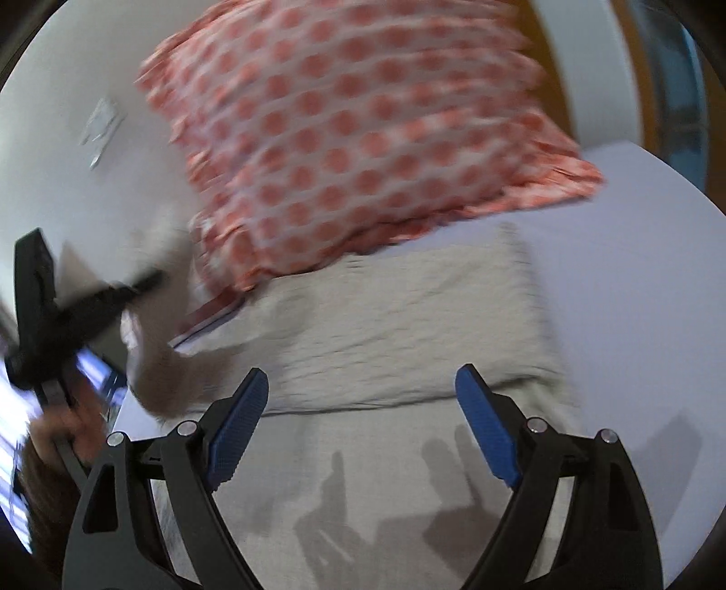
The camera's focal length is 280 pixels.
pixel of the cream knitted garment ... (399, 312)
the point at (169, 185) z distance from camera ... 40.3 centimetres
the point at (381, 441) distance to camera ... 17.6 centimetres
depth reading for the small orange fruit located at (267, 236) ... can't see any small orange fruit
